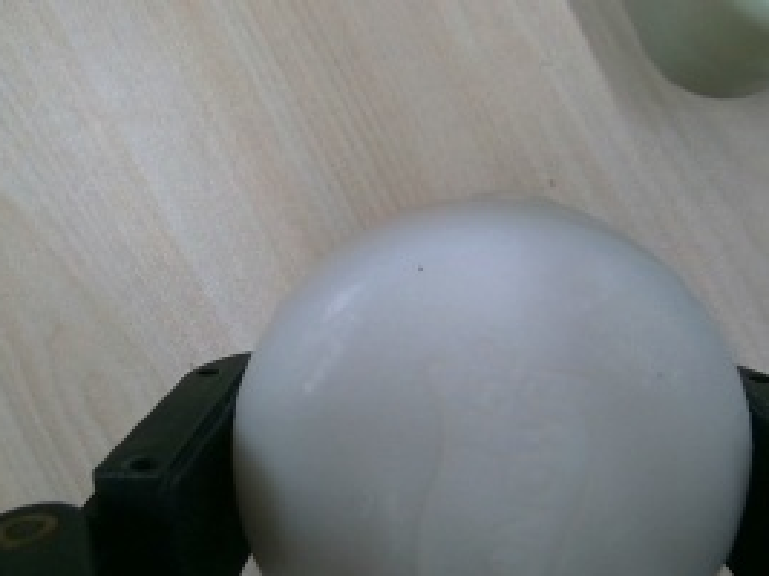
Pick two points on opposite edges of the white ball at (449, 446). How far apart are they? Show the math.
Real size ≈ 6.0 cm
Endpoints: (238, 454), (747, 435)
Size in pixels = √((747 − 238)² + (454 − 435)²) = 509 px
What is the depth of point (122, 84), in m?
0.142
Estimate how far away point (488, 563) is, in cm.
6.8
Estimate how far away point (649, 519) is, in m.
0.068
